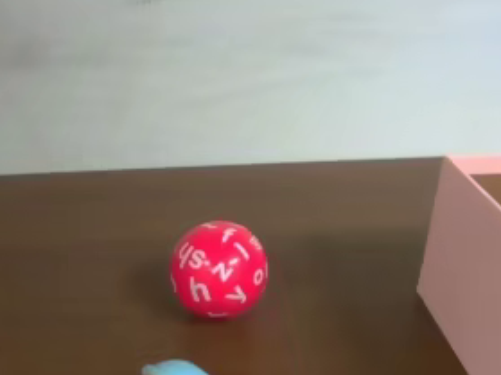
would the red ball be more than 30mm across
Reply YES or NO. YES
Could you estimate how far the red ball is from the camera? 370mm
